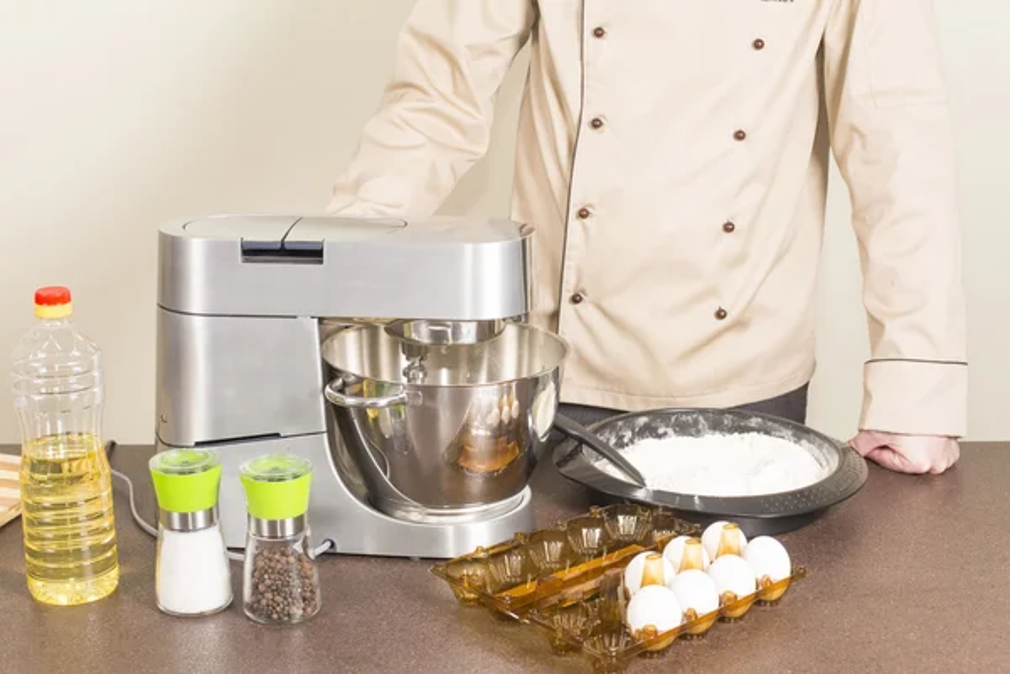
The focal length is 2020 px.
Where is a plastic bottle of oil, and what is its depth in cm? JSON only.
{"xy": [63, 460], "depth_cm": 191.1}
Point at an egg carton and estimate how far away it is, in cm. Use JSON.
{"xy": [559, 558], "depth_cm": 191.3}
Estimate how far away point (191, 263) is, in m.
1.929
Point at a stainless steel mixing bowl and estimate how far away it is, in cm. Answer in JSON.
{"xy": [443, 417], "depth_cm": 189.5}
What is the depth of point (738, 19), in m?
2.458
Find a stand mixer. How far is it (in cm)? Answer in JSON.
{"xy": [362, 371], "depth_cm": 202.3}
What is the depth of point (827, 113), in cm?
254.8
